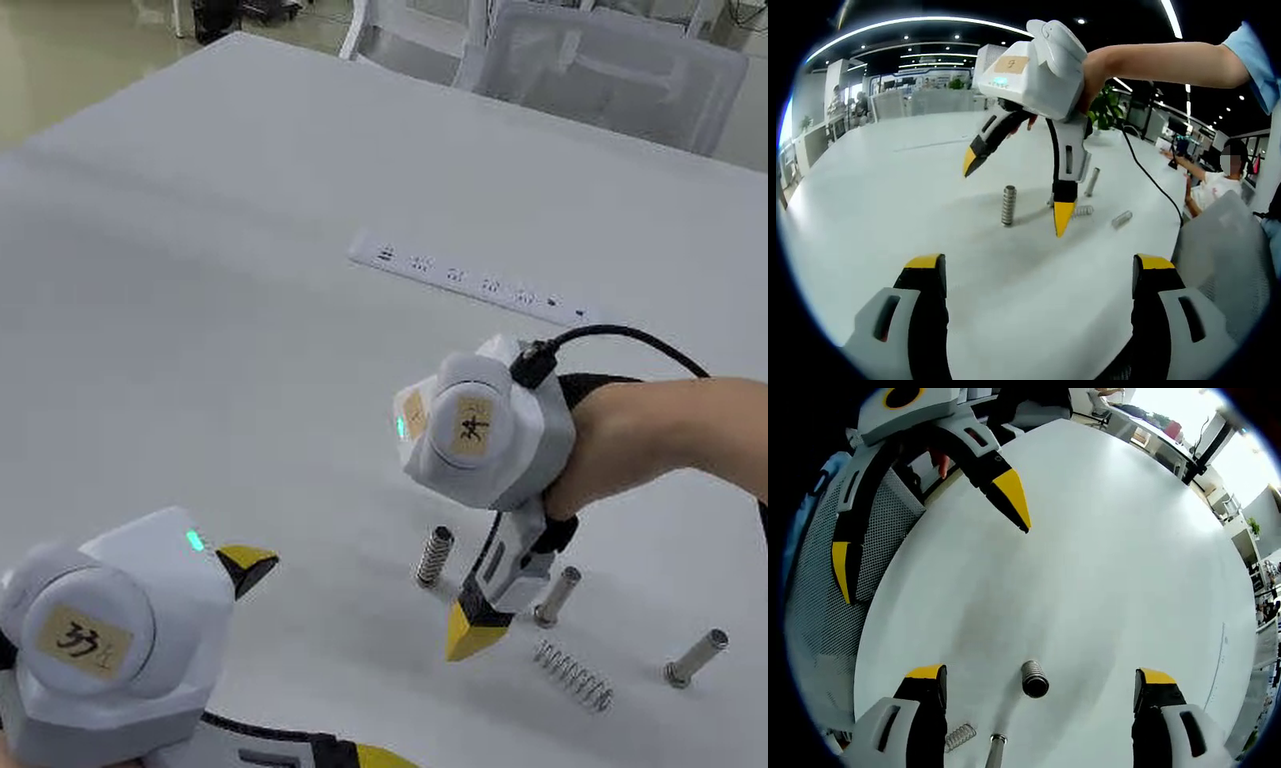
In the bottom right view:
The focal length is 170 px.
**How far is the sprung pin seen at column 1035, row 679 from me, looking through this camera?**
3.4 inches

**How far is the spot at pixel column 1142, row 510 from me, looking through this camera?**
8.4 inches

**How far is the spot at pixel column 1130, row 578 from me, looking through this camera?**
6.9 inches

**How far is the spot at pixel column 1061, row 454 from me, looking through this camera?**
9.3 inches

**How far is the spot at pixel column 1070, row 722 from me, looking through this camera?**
5.1 inches

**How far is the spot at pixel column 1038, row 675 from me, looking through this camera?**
3.5 inches

